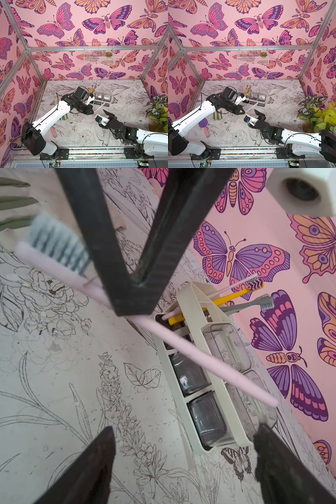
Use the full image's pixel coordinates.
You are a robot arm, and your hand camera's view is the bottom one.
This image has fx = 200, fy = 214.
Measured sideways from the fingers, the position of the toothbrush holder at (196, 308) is 1.3 cm to the right.
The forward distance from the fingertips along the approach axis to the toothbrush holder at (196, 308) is 21.1 cm.
